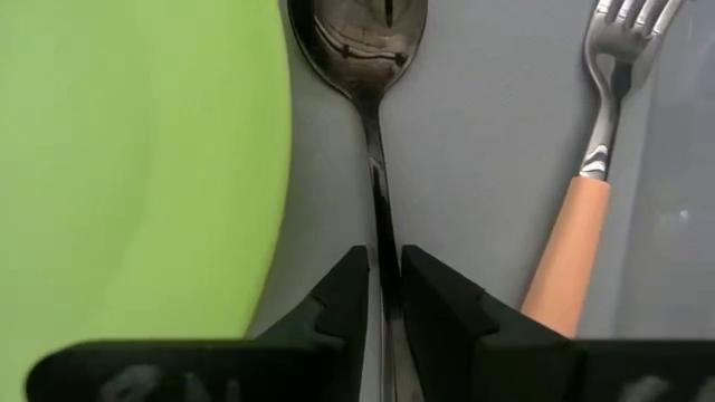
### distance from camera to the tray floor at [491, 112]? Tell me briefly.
The tray floor at [491, 112] lies at roughly 11.5 cm from the camera.

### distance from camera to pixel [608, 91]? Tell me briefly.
Pixel [608, 91] lies at roughly 11.1 cm from the camera.

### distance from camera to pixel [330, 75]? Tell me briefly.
Pixel [330, 75] lies at roughly 10.9 cm from the camera.

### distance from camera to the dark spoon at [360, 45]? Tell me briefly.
The dark spoon at [360, 45] lies at roughly 10.8 cm from the camera.

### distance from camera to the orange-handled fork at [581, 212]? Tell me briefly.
The orange-handled fork at [581, 212] lies at roughly 10.5 cm from the camera.

